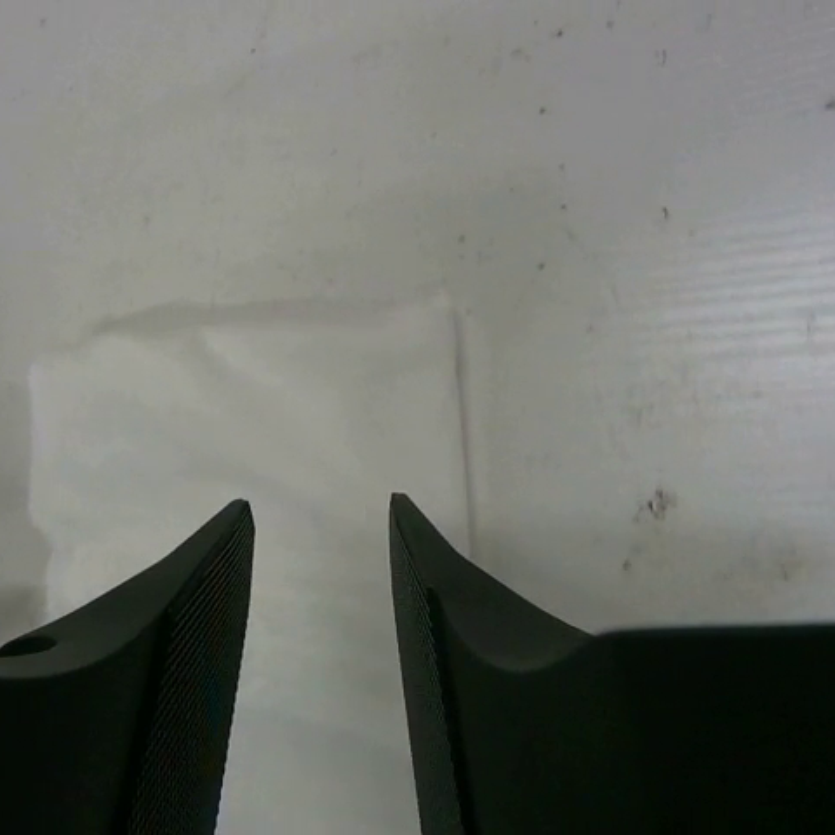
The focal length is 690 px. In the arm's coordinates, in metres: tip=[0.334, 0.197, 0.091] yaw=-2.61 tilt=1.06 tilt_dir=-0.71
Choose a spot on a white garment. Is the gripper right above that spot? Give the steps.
White garment: pixel (301, 409)
Going straight down, the gripper lands at: (446, 505)
Offset right in the image ≈ -0.052 m
Offset up in the image ≈ 0.033 m
Image right, in the arm's axes = (cos(yaw), sin(yaw)) = (cos(-2.61), sin(-2.61)) = (-0.862, -0.507)
Image up, in the arm's axes = (-sin(yaw), cos(yaw)) = (0.507, -0.862)
Move = offset right × image right + offset up × image up = -0.052 × (-0.862, -0.507) + 0.033 × (0.507, -0.862) = (0.062, -0.002) m
Goal = tip + move = (0.334, 0.197) + (0.062, -0.002) = (0.396, 0.195) m
Distance to move = √(0.062² + (-0.002)²) = 0.062 m
Lined up (within 0.02 m)? 0.062 ≥ 0.02, so no
